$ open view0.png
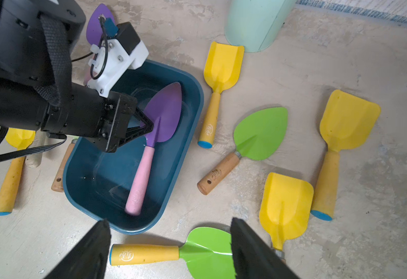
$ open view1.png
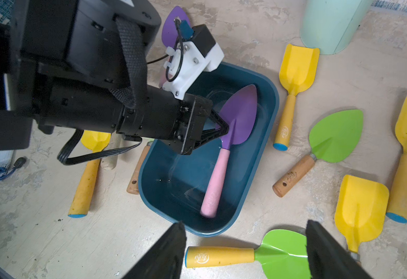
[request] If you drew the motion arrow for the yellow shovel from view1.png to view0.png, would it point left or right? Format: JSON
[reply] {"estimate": "left"}
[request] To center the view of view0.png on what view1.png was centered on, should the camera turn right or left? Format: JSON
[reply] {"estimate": "left"}
